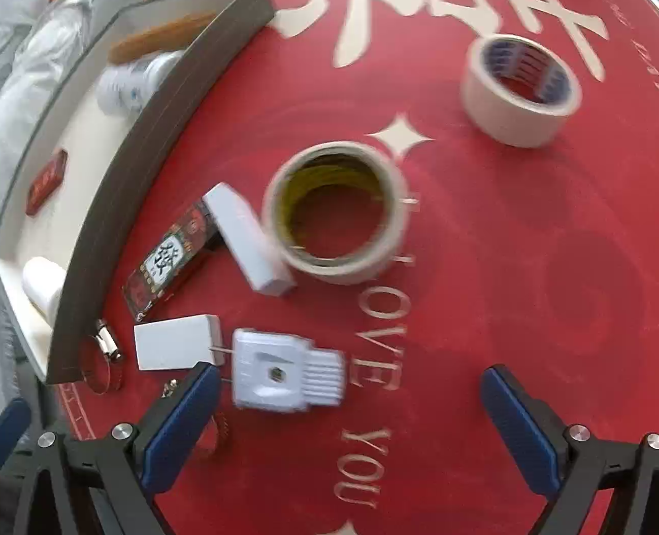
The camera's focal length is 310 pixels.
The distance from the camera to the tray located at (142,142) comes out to 0.140 m.
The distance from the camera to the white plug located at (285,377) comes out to 0.110 m.
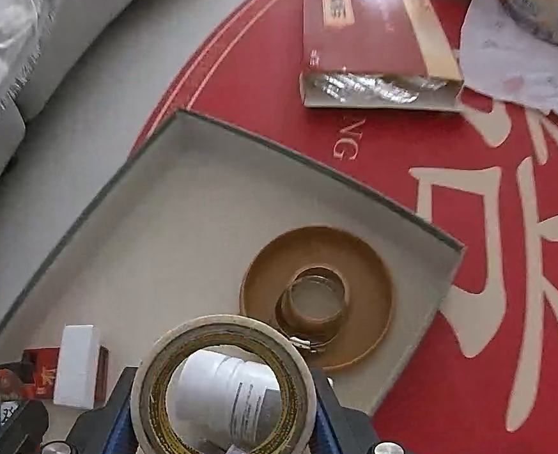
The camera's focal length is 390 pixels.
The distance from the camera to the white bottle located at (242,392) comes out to 0.161 m.
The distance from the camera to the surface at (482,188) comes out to 0.245 m.
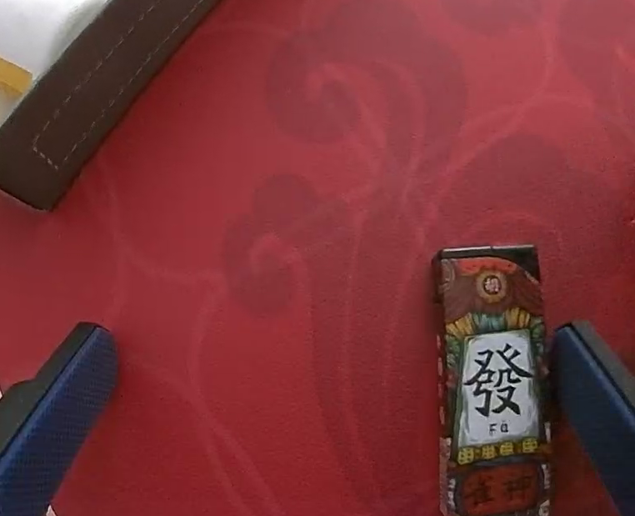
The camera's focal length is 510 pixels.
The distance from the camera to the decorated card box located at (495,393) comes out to 0.103 m.
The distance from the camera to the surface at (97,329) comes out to 0.107 m.
